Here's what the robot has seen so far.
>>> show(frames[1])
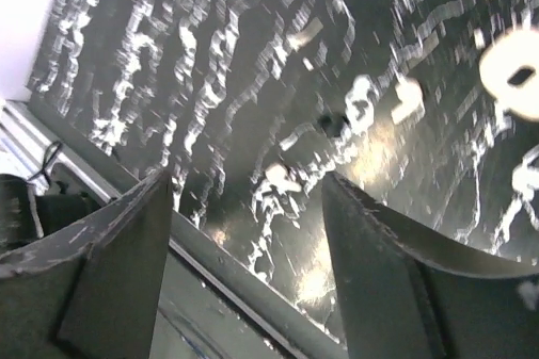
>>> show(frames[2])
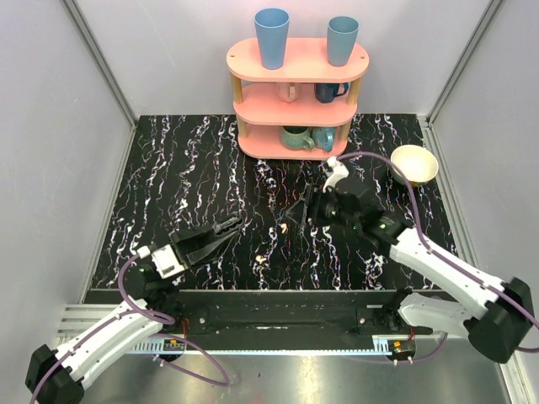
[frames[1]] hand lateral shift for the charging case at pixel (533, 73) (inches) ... 7.5 to the right
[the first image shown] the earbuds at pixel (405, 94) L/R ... right
